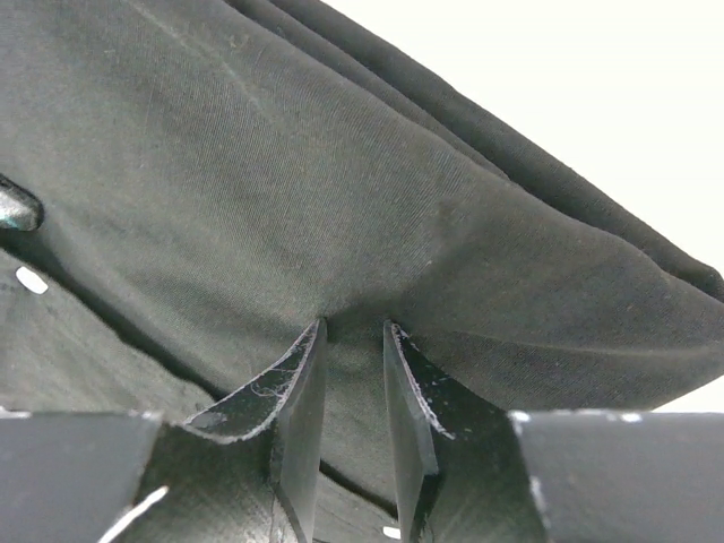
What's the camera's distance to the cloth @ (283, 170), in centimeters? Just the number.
13

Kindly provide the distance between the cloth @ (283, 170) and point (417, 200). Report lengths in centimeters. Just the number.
4

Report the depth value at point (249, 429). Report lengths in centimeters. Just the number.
7

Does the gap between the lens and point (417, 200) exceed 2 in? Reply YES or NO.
YES

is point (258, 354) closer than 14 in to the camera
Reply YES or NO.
YES

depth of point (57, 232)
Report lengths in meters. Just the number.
0.17

